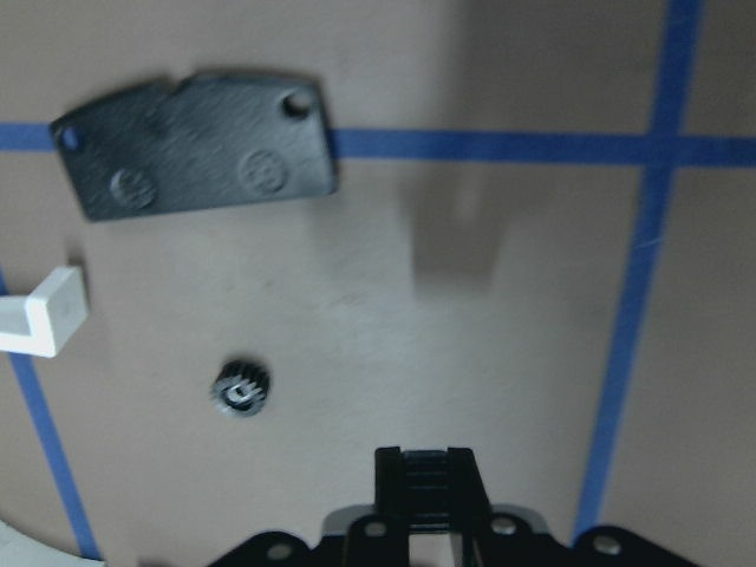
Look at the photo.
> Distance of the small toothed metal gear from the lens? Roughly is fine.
9 inches.
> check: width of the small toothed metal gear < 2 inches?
Yes.
